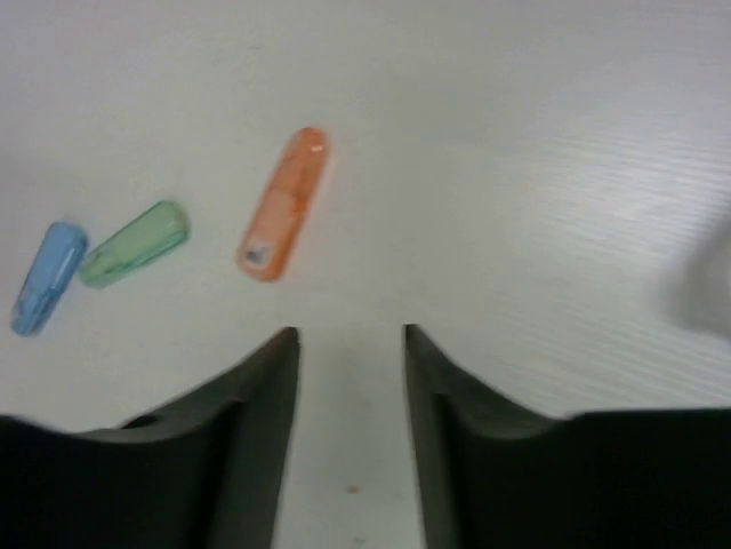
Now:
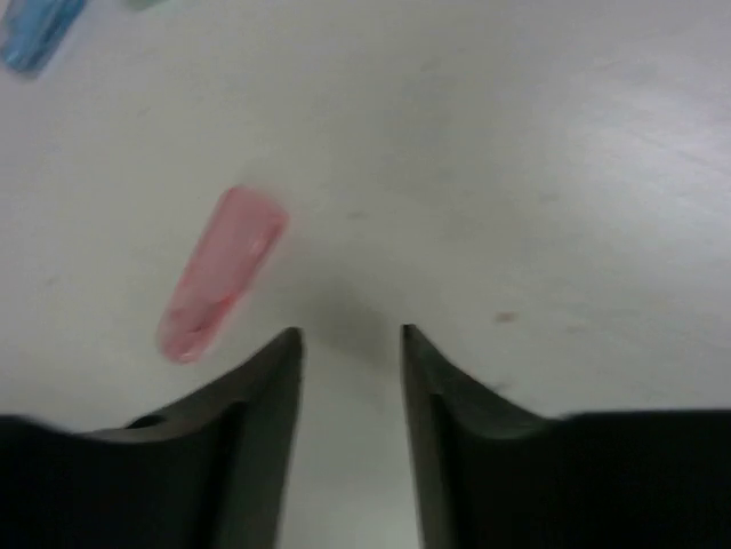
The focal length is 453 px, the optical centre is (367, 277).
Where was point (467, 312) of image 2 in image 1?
[339, 486]
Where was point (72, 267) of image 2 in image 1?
hidden
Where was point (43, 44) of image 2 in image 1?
[44, 303]
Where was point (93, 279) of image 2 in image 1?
hidden
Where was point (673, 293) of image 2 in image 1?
hidden
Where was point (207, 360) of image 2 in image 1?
hidden
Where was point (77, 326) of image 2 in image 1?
hidden
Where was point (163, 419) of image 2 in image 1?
on the gripper
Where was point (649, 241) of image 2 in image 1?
hidden
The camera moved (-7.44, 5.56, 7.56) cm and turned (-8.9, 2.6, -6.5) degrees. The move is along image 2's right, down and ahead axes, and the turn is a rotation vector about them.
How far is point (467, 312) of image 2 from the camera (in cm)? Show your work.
Match in image 1: (339, 486)
Lens distortion: small
With the camera's turn undone = (339, 486) rotated by (8.9, -2.6, 6.5) degrees = (302, 401)
Disparity in x = 302 - 467 = -165 px
Pixels from centre = 302 - 367 = -65 px
Depth = (focal length * move right - pixels from centre * move ahead) / disparity = (453 * (-7.44) - (-65) * 7.56) / (-165) = (-3370.32 - (-491.4)) / (-165) = -2878.92 / (-165) = 17.4 cm
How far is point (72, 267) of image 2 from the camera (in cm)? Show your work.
Match in image 1: hidden, so can't triangulate
Estimated depth: about 22.4 cm
